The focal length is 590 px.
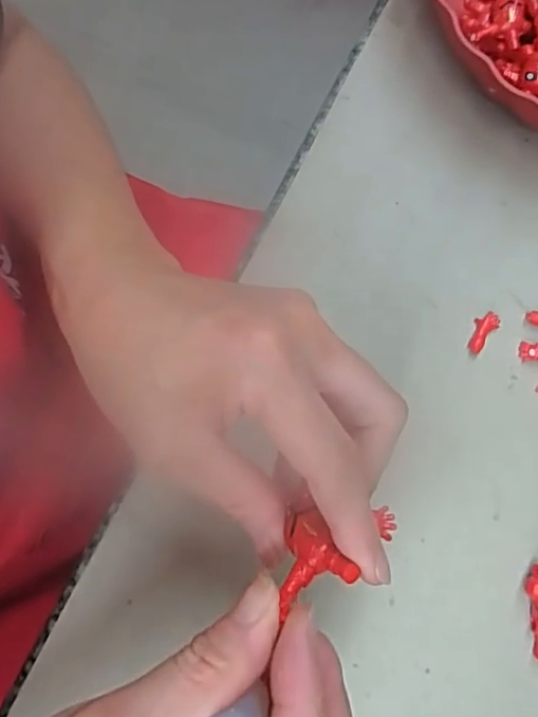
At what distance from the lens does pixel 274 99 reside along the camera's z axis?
4.390 ft

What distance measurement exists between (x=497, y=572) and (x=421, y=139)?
229 mm

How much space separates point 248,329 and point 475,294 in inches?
6.85

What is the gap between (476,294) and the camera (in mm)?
303

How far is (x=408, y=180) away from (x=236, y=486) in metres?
0.201

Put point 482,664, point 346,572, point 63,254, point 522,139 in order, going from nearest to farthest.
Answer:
point 346,572 < point 63,254 < point 482,664 < point 522,139

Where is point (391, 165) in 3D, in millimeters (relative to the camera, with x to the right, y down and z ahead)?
(71, -111, 315)

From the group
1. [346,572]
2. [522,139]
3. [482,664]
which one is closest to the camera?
[346,572]

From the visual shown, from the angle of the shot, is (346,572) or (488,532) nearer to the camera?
(346,572)

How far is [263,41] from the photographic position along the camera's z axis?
1285 millimetres

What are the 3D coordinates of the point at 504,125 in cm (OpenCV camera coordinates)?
(13.8, -13.6, 31.1)

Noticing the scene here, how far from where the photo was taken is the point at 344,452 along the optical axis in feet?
0.595

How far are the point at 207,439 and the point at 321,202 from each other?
174 millimetres

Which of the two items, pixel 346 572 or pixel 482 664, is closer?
pixel 346 572

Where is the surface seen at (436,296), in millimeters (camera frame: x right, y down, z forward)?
(91, -36, 305)

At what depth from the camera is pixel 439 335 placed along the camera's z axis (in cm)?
30.5

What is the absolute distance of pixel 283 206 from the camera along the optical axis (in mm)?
317

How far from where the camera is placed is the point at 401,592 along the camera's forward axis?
288 mm

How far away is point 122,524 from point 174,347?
0.148 meters

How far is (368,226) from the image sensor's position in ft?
1.031

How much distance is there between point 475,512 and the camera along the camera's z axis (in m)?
0.292
